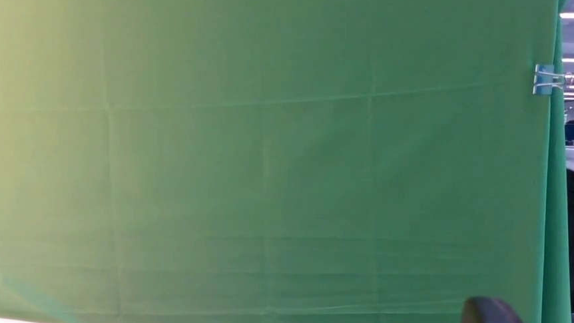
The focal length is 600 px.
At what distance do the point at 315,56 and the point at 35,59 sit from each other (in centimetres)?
33.7

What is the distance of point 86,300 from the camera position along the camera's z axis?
77.1 centimetres

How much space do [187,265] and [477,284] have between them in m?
0.340

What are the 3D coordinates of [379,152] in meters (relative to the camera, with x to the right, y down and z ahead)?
(0.102, -0.010, 0.664)

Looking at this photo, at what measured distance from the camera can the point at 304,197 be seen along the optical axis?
0.690 metres

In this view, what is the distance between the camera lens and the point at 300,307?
2.324 ft

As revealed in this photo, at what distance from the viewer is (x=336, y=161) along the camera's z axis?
67.6cm

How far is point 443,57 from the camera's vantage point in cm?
63.4

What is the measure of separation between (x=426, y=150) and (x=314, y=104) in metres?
0.134

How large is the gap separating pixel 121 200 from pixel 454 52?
42.3cm

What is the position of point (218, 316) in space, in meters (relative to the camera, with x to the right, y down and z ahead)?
(-0.083, 0.188, 0.734)

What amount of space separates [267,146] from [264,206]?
70mm

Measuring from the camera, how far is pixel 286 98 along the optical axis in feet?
2.230

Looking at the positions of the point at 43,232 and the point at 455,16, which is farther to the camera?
the point at 43,232

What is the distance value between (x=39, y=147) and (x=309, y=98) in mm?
339

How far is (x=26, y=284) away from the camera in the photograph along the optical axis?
31.00 inches

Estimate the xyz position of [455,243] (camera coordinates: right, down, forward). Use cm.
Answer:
(18.7, 9.1, 65.7)

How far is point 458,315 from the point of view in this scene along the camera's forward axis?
666 millimetres

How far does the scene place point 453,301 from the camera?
0.665m
